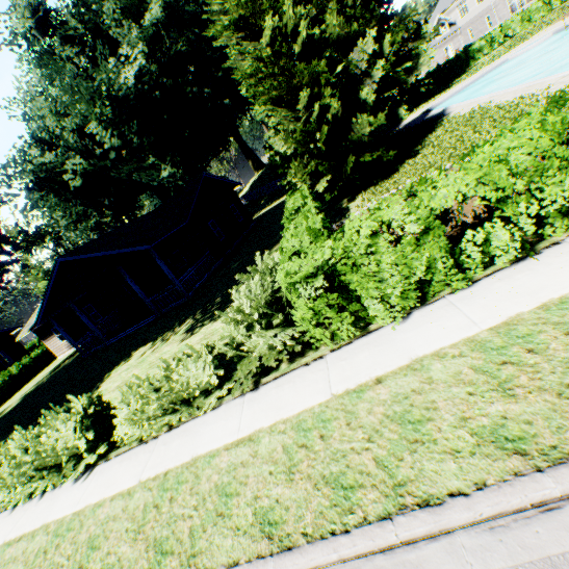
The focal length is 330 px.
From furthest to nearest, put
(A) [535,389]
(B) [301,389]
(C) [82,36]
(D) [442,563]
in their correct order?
(C) [82,36] > (B) [301,389] > (A) [535,389] > (D) [442,563]

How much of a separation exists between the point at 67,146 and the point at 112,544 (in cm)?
3245

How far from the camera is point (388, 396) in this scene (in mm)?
4418

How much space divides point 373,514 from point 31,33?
42.2 m

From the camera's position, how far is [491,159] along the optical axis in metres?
4.94

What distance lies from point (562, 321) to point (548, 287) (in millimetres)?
748

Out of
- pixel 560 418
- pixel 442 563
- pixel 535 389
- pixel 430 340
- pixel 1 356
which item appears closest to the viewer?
pixel 442 563

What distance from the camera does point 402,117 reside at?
3348 cm

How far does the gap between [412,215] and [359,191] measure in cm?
1200

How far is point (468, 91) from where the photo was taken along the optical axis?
29.4 meters

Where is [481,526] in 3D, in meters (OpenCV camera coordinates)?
(1.65, 2.05, 2.82)

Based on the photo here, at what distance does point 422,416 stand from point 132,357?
13.7m

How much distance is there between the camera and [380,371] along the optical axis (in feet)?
16.1

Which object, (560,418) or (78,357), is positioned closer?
(560,418)

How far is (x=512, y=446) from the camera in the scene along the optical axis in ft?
10.2

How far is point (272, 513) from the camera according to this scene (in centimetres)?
382

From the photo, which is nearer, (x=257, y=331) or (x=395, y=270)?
(x=395, y=270)

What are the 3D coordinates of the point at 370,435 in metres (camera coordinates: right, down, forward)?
(1.04, 1.84, 4.04)

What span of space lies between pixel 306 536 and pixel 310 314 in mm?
3296

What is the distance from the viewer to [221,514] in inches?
166

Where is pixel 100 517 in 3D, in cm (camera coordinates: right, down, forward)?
(-326, 413, 554)

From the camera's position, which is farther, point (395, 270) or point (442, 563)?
point (395, 270)

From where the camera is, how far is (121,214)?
38268 millimetres
